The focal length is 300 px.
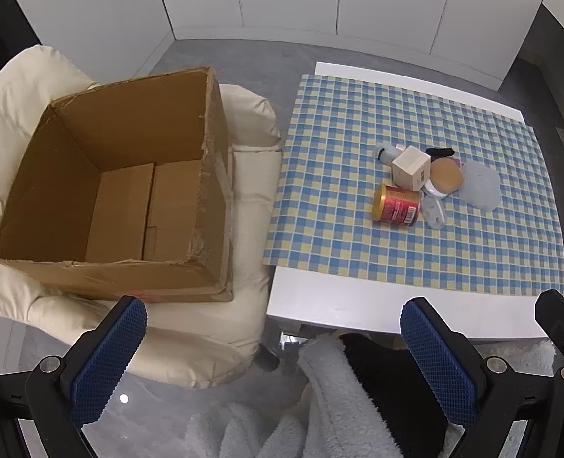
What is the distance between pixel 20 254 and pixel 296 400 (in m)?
0.76

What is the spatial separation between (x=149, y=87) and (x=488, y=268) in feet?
1.98

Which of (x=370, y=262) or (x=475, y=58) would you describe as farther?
(x=475, y=58)

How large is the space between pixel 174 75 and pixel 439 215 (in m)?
0.46

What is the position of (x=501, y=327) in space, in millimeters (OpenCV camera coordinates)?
(358, 165, 384)

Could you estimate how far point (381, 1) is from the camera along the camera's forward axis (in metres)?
0.99

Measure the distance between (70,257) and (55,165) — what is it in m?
0.16

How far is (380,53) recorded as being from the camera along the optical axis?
49.55 inches

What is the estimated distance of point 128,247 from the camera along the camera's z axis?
491mm

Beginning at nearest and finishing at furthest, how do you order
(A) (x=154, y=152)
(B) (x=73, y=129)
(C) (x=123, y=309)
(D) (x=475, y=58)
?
(C) (x=123, y=309), (B) (x=73, y=129), (A) (x=154, y=152), (D) (x=475, y=58)

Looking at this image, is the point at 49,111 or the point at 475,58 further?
the point at 475,58

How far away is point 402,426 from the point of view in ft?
0.88

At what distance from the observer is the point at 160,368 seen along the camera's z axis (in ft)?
1.03

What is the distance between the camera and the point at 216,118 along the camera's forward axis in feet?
1.17

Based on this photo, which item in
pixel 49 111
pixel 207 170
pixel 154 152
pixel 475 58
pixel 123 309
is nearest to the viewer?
pixel 123 309

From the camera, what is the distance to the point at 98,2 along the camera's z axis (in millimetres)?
781

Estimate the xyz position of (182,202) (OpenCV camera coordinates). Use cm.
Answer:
(-17.9, -4.8, 52.6)

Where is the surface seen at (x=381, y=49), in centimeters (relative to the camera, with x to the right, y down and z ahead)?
(49.3, -86.6, 123.7)

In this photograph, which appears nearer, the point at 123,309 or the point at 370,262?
the point at 123,309

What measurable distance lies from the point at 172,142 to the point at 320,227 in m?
0.29

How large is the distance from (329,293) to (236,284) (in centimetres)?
15.3

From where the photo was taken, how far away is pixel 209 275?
326 mm

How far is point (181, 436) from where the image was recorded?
0.72 metres
